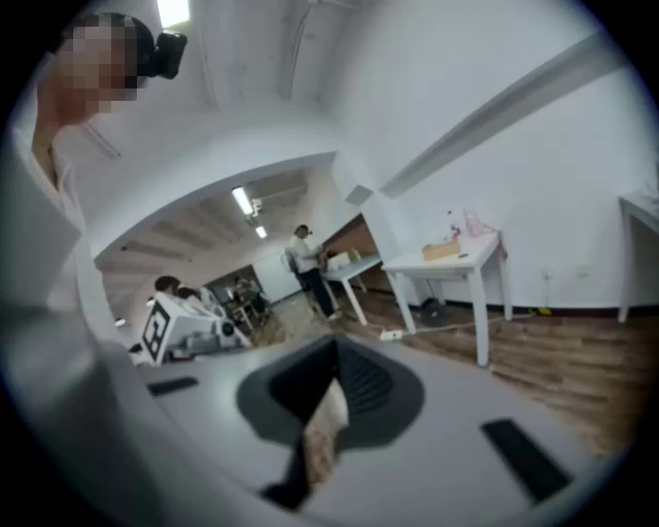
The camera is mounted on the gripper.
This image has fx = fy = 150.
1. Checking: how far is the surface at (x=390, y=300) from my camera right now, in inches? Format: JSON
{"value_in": 91.0}
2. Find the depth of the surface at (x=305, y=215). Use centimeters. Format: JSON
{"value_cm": 457.8}
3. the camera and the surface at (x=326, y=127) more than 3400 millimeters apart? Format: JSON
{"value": false}
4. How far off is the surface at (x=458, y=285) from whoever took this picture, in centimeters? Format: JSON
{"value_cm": 127.1}
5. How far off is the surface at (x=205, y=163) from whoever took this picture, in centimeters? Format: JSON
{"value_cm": 114.0}
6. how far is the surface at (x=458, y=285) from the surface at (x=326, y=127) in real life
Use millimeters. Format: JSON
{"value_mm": 2337}
